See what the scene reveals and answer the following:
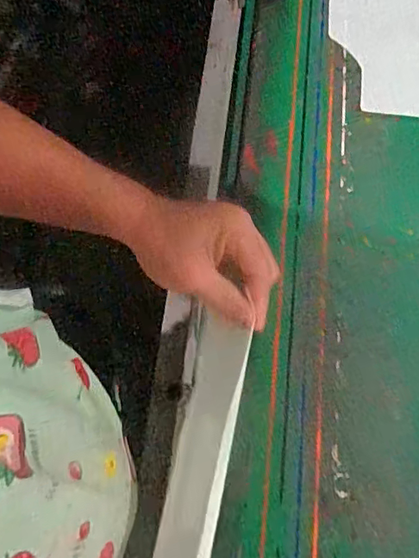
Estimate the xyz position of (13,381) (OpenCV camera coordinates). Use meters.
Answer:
(-0.123, 0.061, 0.340)

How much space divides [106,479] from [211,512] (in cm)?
8.1

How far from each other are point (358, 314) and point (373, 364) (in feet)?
0.166

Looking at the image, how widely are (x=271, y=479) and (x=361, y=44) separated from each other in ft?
1.713

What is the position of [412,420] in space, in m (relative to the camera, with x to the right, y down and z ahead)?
(0.199, 0.136, 0.480)

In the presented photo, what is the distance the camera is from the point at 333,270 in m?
0.519

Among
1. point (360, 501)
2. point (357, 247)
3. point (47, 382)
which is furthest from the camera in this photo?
point (357, 247)

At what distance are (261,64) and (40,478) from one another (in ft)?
1.791

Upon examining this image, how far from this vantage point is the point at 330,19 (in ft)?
1.938

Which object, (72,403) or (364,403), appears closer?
(72,403)

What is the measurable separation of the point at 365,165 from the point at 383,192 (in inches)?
1.54

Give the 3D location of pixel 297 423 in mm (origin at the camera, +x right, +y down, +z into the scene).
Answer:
(87, 135, 486)

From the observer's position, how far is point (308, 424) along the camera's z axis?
0.484 m

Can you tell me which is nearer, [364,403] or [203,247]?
[203,247]

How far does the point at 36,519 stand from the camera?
1.068 ft

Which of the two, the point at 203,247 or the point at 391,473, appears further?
the point at 391,473

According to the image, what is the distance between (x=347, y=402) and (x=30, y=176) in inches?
14.00

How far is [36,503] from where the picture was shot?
0.325m

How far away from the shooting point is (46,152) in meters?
0.412

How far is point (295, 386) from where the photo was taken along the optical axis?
494 millimetres

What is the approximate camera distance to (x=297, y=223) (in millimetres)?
537

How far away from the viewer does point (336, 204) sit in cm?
53.9

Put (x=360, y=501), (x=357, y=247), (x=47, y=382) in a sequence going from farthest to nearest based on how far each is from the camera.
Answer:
1. (x=357, y=247)
2. (x=360, y=501)
3. (x=47, y=382)
